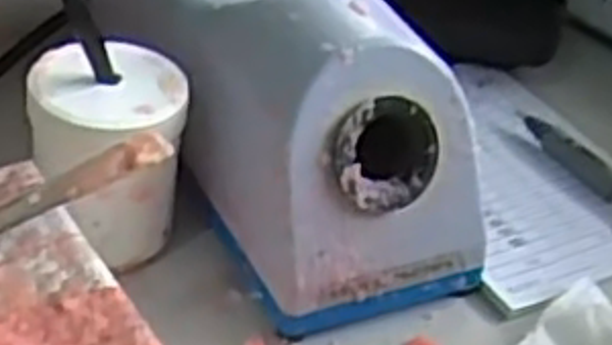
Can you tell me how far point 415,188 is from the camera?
0.430 metres

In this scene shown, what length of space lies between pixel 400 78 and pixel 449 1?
0.208 metres

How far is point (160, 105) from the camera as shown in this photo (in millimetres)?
423

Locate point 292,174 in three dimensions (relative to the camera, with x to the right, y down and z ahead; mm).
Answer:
(-5, 1, 413)

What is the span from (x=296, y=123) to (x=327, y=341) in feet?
0.269

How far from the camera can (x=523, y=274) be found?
1.554ft

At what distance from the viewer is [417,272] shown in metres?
0.440

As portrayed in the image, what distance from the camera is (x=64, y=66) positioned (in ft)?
1.415

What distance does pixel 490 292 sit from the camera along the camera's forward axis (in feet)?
1.518

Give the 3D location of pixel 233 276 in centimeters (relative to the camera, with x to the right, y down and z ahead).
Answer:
(-2.7, 3.9, 45.3)

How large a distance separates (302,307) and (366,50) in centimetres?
9.2

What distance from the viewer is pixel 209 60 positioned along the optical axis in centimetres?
45.9

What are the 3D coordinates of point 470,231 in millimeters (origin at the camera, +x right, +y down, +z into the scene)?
(60, 22, 446)

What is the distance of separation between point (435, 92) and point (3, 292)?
0.577 feet

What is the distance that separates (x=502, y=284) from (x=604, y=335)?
47 millimetres

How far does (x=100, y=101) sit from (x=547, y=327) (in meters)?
0.180

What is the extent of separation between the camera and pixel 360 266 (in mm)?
429

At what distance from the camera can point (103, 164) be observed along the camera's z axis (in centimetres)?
36.1
